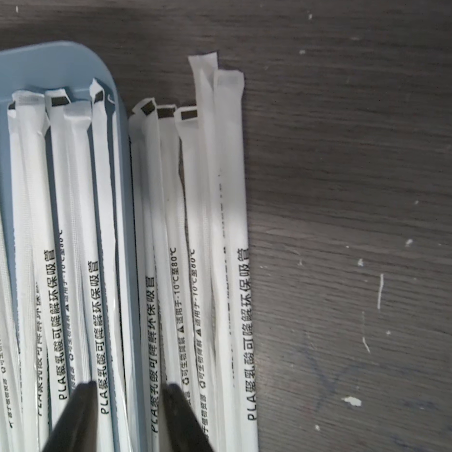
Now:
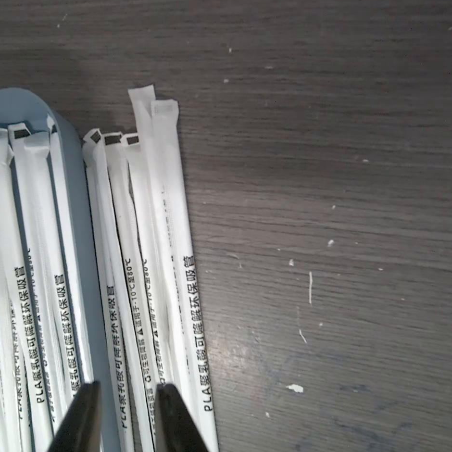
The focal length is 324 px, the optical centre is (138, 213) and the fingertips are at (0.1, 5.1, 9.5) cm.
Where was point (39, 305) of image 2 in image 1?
[68, 293]
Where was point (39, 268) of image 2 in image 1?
[71, 252]
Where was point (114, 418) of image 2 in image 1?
[144, 421]
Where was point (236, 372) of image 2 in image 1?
[286, 379]
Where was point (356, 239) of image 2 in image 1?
[439, 240]
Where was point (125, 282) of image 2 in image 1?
[169, 274]
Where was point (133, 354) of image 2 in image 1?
[172, 353]
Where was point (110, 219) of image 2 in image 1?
[158, 201]
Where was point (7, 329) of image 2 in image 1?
[30, 317]
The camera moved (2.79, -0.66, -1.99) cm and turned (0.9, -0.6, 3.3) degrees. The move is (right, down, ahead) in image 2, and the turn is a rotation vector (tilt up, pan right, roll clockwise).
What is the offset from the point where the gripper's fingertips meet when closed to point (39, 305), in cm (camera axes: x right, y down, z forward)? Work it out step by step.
Same point in image 1: (68, 293)
Lens distortion: small
Corrected for the turn = (68, 293) rotated by (-0.9, 0.6, -3.3) degrees = (76, 302)
Shift in x = 76 - 39 = 37 px
Pixels from centre = 76 - 138 = -62 px
Depth = (focal length · move right - pixels from centre · move ahead) / shift = (324 · 2.79 - (-62) · (-1.99)) / 37 = (903.96 - 123.38) / 37 = 780.58 / 37 = 21.1 cm
Right of the camera ≈ -6.5 cm
Down from the camera ≈ 5.6 cm
Offset = (right, down, depth) - fingertips = (-6.5, 5.6, 21.1) - (0.1, 5.1, 9.5) = (-6.6, 0.5, 11.6) cm
Is that point where the fingertips would close? no
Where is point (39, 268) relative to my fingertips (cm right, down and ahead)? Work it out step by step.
Same point in image 1: (71, 252)
Lens distortion: small
Corrected for the turn = (71, 252) rotated by (-0.9, 0.6, -3.3) degrees = (77, 261)
Shift in x = 77 - 39 = 38 px
Pixels from centre = 77 - 138 = -61 px
Depth = (focal length · move right - pixels from centre · move ahead) / shift = (324 · 2.79 - (-61) · (-1.99)) / 38 = (903.96 - 121.39) / 38 = 782.57 / 38 = 20.6 cm
Right of the camera ≈ -6.3 cm
Down from the camera ≈ 3.3 cm
Offset = (right, down, depth) - fingertips = (-6.3, 3.3, 20.6) - (0.1, 5.1, 9.5) = (-6.4, -1.8, 11.1) cm
Is that point where the fingertips would close? no
